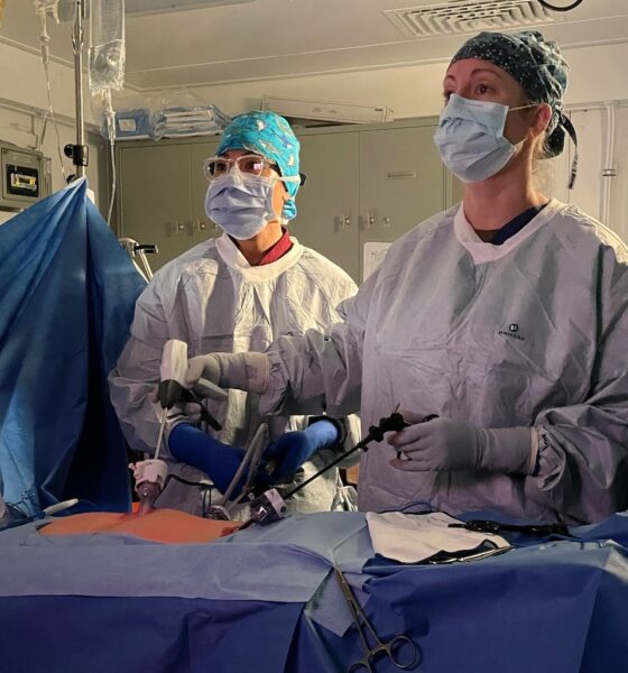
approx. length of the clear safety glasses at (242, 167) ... 0.2 m
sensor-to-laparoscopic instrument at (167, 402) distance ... 1.9 m
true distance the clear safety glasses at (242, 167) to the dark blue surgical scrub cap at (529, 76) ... 0.6 m
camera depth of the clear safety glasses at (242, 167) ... 2.3 m
